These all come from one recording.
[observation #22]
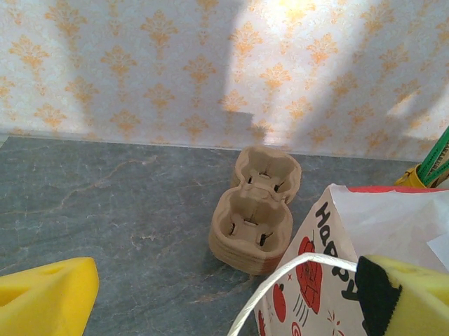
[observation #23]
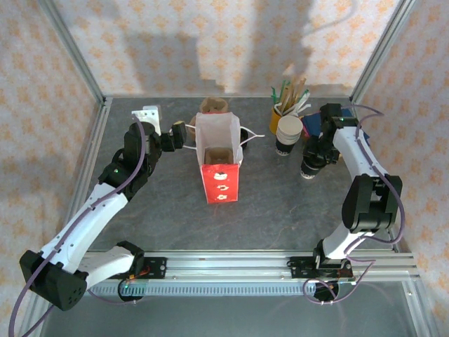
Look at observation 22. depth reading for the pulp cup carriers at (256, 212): 41.5 centimeters
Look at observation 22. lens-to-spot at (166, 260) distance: 40.7 centimeters
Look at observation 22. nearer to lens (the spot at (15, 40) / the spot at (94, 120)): the spot at (15, 40)
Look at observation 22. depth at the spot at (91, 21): 43.1 centimeters
